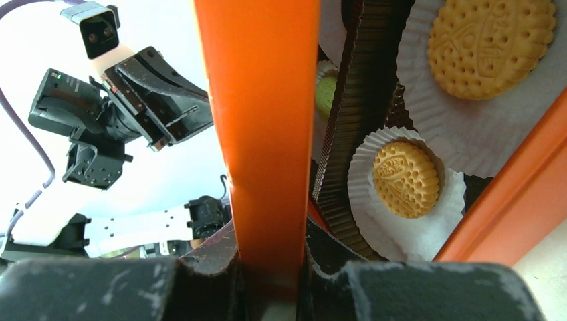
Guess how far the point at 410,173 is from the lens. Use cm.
28.6 centimeters
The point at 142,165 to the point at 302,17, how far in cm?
93.4 centimeters
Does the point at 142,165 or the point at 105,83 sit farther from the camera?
the point at 142,165
